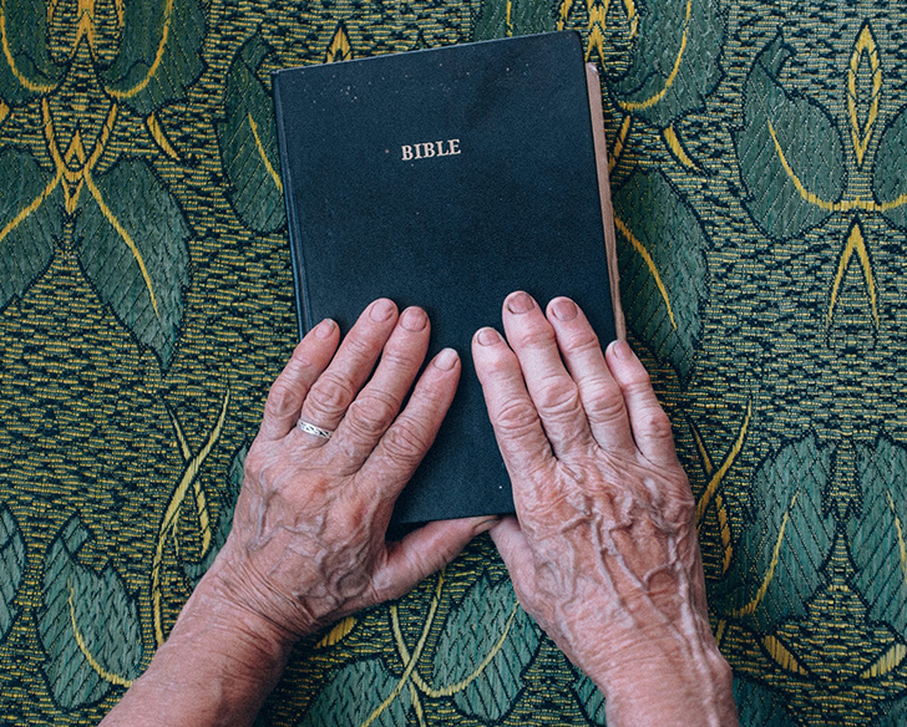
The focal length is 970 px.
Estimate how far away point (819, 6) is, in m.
0.49
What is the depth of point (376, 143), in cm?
44.9
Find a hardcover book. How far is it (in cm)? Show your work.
Location: (449, 214)
Edge pixels: (437, 50), (471, 513)
Span in pixels = sqrt((471 - 437)^2 + (513 - 50)^2) = 464 px
True span: about 21.5 cm
Distance from the camera = focal length * true span / span in pixels = 970 * 21.5 / 464 = 44.9 cm
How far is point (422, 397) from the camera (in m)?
0.44
